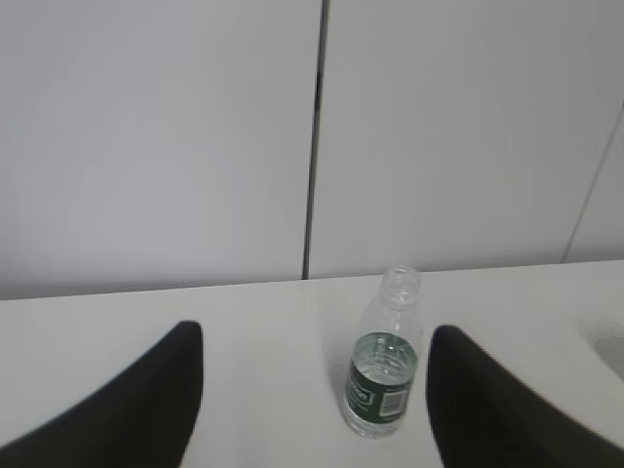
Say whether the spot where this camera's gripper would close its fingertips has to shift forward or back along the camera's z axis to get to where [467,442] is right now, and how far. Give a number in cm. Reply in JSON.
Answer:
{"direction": "back", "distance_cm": 2.5}

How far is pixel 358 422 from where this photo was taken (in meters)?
0.437

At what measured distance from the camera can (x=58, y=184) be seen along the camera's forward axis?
535mm

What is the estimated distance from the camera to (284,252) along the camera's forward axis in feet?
2.058

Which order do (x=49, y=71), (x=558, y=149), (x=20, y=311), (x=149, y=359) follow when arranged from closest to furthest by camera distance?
(x=149, y=359) → (x=49, y=71) → (x=20, y=311) → (x=558, y=149)

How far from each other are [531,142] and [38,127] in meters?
0.572

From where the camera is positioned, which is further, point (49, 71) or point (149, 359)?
point (49, 71)

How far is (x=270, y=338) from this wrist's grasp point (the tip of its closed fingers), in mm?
443

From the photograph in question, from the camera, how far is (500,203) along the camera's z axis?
656 mm

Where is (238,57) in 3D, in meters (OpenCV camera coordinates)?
(-0.075, -0.164, 0.492)

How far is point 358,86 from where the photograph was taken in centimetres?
52.6

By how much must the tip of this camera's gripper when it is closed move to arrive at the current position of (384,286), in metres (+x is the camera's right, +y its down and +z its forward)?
(0.056, 0.024, 0.265)

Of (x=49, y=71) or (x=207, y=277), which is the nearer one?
(x=49, y=71)

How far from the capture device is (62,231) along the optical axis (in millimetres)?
565

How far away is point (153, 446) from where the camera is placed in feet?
0.283

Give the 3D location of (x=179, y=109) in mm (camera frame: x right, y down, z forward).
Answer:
(-140, -114, 511)

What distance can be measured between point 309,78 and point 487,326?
0.361m

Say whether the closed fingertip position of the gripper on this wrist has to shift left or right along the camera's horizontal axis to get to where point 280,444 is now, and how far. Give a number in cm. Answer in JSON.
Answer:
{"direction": "left", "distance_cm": 3.1}

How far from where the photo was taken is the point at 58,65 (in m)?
0.471

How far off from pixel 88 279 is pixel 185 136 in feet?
0.758

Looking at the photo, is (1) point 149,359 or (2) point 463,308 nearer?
(1) point 149,359

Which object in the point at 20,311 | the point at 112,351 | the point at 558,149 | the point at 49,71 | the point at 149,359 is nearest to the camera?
the point at 149,359

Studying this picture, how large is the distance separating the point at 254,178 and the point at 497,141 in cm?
30.5

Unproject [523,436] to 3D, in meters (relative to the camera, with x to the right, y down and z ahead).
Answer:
(0.032, 0.034, 0.074)

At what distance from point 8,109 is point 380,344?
1.412 ft

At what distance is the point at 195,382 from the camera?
11.0 cm

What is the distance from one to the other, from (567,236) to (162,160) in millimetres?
581
